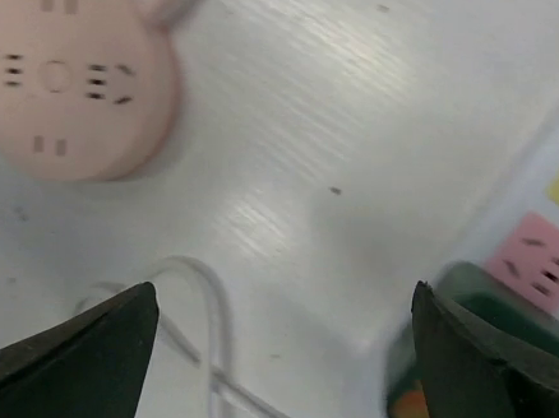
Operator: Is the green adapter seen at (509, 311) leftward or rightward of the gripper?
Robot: right
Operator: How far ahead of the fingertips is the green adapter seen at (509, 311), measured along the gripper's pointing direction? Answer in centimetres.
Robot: Approximately 1.4 centimetres.
